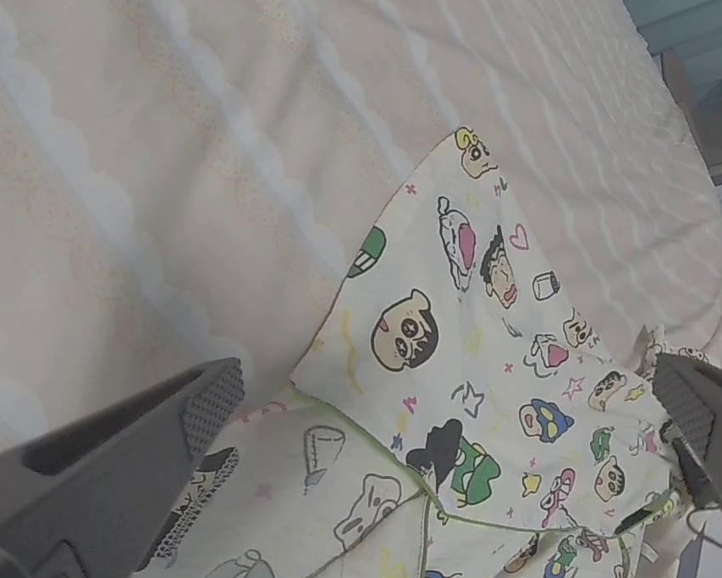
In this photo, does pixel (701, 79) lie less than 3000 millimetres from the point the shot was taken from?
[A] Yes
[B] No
A

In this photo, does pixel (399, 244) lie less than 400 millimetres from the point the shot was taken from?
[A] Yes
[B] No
A

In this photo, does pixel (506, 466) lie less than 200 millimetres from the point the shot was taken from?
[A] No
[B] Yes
A

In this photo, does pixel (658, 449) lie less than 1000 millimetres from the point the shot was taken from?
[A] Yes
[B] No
A

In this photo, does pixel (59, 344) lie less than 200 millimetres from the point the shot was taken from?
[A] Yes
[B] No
A

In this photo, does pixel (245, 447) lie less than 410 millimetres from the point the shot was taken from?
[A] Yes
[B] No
A

